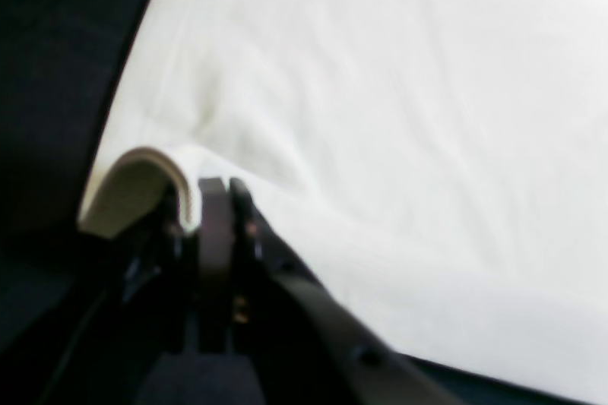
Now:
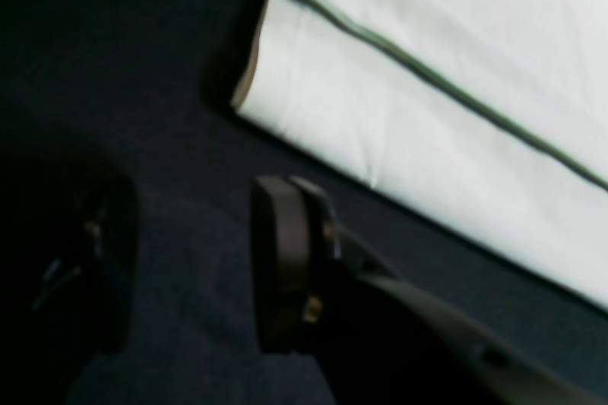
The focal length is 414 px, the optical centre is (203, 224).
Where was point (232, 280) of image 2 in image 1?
hidden
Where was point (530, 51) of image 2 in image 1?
[388, 42]
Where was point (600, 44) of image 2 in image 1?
[456, 29]
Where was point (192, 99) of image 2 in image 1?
[61, 117]
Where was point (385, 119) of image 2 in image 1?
[252, 116]
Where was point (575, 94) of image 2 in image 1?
[434, 76]
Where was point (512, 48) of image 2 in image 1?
[371, 41]
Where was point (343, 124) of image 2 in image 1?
[211, 125]
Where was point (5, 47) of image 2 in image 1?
out of view
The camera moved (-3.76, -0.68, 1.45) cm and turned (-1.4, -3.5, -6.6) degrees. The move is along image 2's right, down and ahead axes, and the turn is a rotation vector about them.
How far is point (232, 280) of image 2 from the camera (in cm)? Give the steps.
Same point in image 1: hidden, so can't triangulate
Estimated depth ≈ 14.7 cm
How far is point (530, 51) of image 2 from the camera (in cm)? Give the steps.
Same point in image 1: (388, 42)
Lens distortion: small
With the camera's turn undone = (388, 42) rotated by (1.4, 3.5, 6.6) degrees = (443, 49)
Shift in x = 443 − 530 = -87 px
Pixels from centre = 443 − 203 = 240 px
Depth = (focal length × move right − pixels from centre × move ahead) ÷ shift = (414 × (-3.76) − 240 × 1.45) ÷ (-87) = (-1556.64 − 348) ÷ (-87) = -1904.64 ÷ (-87) = 21.9 cm
